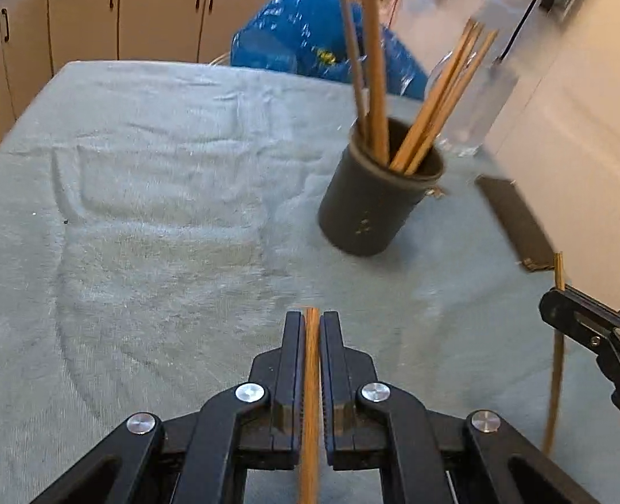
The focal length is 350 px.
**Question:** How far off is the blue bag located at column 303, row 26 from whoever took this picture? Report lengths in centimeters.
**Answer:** Roughly 67.4cm.

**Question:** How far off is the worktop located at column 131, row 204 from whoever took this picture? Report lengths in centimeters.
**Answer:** Roughly 28.1cm.

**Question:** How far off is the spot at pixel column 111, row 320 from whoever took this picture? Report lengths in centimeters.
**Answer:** Roughly 21.7cm.

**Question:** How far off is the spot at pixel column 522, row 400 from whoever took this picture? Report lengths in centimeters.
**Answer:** Roughly 25.9cm.

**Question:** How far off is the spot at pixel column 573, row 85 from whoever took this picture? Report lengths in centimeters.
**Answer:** Roughly 44.5cm.

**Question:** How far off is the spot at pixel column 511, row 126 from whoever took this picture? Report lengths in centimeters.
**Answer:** Roughly 61.5cm.

